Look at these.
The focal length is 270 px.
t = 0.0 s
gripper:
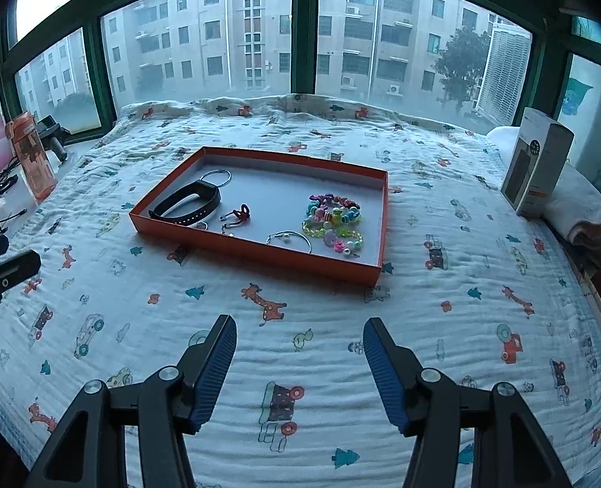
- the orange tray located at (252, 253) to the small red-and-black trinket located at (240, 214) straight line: 73mm
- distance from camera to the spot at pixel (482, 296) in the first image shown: 246mm
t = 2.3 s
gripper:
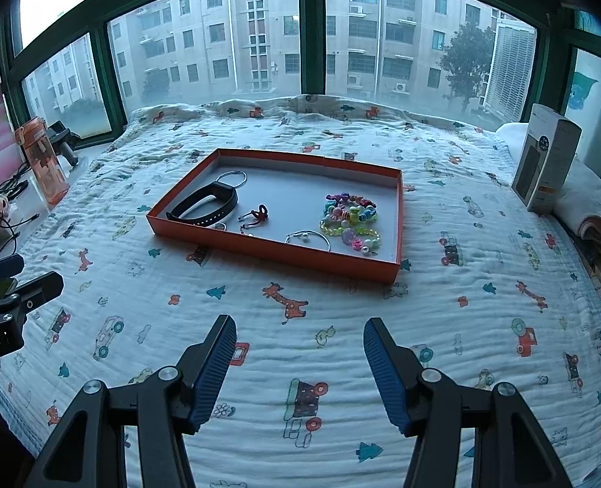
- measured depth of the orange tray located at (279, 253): 271mm
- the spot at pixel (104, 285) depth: 259mm
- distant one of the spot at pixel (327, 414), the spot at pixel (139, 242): the spot at pixel (139, 242)
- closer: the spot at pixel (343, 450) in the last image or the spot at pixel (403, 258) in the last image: the spot at pixel (343, 450) in the last image
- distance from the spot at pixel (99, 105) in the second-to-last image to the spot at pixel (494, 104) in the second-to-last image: 1132mm
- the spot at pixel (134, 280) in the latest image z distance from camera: 267mm
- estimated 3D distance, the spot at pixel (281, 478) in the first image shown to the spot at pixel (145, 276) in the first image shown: 236mm
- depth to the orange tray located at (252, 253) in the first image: 268mm
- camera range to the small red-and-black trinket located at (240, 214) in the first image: 321mm
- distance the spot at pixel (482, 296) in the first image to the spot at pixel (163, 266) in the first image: 352mm
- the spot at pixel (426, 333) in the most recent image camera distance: 216mm
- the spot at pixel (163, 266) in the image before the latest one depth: 270mm
